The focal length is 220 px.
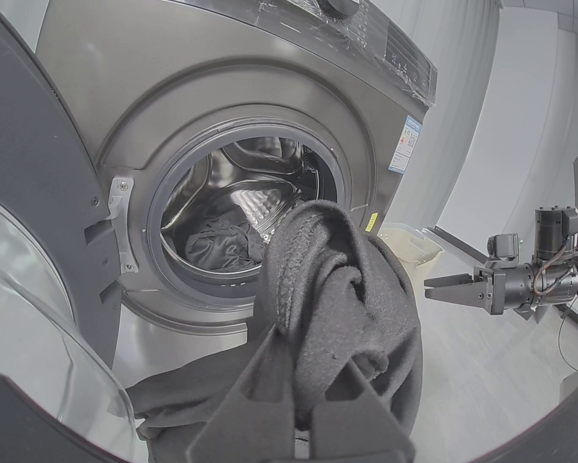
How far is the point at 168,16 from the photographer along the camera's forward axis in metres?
0.12

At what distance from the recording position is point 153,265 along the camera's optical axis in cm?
27.0

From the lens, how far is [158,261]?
0.27 metres

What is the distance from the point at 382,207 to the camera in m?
0.44

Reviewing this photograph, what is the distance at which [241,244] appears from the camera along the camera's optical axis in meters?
0.55

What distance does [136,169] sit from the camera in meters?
0.20

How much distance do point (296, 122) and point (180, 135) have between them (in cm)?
14.3

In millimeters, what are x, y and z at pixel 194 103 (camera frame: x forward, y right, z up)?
(192, -100, 130)

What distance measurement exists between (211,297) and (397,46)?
1.674 feet

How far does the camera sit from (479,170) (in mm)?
1737

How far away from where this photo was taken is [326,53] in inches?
8.20

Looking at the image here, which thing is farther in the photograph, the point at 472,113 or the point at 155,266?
the point at 472,113

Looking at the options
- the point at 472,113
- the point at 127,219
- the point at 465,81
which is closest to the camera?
the point at 127,219

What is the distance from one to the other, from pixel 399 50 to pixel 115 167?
424 mm

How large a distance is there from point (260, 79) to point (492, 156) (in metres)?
2.58

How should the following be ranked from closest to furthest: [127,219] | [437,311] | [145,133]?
1. [145,133]
2. [127,219]
3. [437,311]

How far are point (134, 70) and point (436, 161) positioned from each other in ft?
6.48

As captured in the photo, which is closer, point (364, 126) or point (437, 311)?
point (364, 126)

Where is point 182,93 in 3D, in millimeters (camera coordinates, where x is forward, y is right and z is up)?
(180, -109, 135)

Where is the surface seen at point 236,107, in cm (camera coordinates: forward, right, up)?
(21.6, -6.0, 13.6)

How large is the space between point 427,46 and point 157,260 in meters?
1.61

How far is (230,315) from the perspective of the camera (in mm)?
399

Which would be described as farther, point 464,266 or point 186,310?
point 464,266
